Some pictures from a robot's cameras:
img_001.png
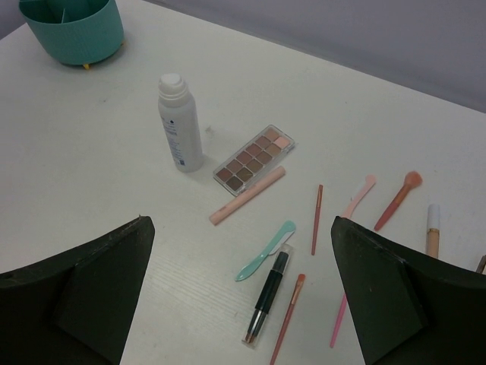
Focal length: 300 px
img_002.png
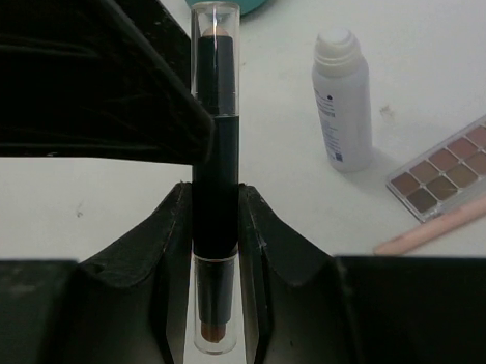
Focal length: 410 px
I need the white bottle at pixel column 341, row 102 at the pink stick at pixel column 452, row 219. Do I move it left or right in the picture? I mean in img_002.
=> right
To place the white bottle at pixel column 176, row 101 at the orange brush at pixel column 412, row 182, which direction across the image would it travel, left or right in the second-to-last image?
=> right
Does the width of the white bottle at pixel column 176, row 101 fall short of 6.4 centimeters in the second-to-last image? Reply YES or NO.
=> YES
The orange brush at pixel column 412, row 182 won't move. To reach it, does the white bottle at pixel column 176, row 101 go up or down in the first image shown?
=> down
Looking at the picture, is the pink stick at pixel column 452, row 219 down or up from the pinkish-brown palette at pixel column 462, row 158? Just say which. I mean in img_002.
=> down
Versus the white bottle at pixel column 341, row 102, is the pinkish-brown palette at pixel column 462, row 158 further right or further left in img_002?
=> right
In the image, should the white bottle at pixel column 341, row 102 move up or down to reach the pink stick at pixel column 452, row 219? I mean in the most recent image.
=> down
